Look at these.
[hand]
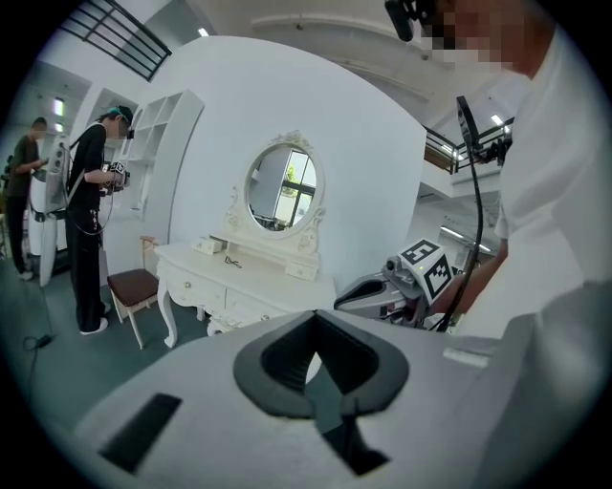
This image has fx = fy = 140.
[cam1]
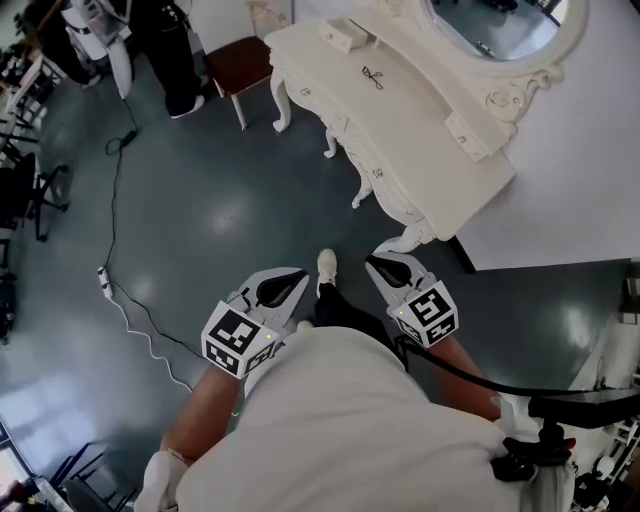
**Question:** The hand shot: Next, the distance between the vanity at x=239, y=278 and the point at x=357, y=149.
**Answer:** about 1.130 meters

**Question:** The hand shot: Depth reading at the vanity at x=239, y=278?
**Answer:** about 0.653 meters

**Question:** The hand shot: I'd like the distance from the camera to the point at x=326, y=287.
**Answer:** about 0.833 meters

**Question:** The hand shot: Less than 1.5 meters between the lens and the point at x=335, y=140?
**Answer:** yes

